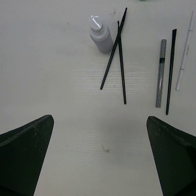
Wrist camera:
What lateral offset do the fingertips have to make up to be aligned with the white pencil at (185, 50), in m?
right 0.15 m
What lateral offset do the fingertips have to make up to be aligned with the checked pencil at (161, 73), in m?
right 0.11 m
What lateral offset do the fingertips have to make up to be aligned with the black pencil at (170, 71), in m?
right 0.13 m
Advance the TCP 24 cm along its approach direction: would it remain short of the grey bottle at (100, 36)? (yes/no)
no
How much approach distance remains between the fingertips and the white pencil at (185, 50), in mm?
179 mm
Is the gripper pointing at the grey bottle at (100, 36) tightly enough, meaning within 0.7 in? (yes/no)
yes
